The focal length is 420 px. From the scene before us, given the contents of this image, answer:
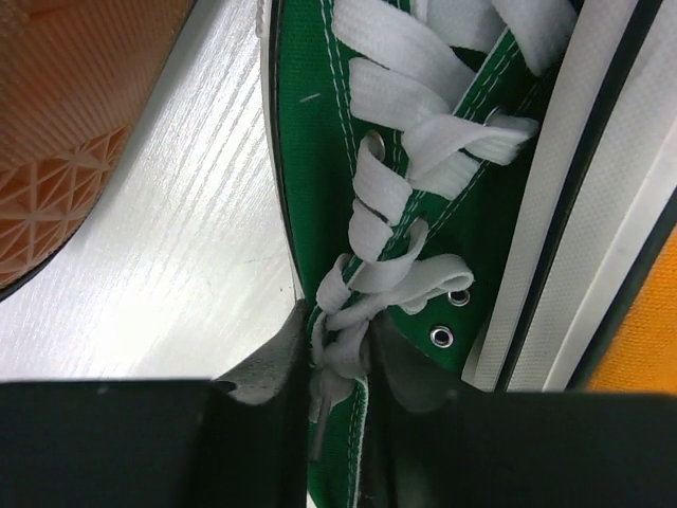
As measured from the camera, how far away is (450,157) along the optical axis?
101 millimetres

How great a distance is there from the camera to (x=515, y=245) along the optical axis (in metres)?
0.100

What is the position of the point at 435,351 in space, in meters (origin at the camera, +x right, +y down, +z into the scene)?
(0.030, 0.032, 0.136)

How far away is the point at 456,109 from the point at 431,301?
2.30 inches

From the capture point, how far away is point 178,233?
0.158 metres

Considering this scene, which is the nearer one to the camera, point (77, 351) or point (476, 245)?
point (476, 245)

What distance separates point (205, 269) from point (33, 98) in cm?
9.2

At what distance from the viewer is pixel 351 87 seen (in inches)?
4.08

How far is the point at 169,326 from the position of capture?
0.585 ft

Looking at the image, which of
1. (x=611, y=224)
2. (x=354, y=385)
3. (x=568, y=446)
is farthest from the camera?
(x=354, y=385)

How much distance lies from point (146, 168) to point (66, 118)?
5.4cm

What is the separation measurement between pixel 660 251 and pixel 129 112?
0.137 m

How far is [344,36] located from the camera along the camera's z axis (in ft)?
0.318

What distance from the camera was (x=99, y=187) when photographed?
137 millimetres

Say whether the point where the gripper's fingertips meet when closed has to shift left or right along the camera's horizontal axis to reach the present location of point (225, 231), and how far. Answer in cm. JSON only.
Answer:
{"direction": "left", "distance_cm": 4.3}

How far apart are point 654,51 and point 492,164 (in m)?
0.043

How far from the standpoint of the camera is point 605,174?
8.0 cm

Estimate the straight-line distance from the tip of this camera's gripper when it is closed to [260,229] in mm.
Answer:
42

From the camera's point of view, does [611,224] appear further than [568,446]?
Yes

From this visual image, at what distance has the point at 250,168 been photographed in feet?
0.480

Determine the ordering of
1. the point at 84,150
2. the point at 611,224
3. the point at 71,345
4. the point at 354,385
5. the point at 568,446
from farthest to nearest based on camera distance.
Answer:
1. the point at 71,345
2. the point at 354,385
3. the point at 84,150
4. the point at 611,224
5. the point at 568,446

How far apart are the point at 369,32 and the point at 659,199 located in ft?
0.227

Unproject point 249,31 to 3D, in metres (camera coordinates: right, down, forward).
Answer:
(-0.029, -0.069, 0.127)

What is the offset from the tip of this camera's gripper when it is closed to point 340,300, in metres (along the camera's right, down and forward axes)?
(0.000, -0.006, -0.032)

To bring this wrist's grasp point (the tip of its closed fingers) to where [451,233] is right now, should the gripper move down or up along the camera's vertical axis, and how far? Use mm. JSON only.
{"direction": "up", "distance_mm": 25}

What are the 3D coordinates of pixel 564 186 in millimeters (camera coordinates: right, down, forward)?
(46, -15, 87)

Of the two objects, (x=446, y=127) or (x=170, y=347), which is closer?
(x=446, y=127)
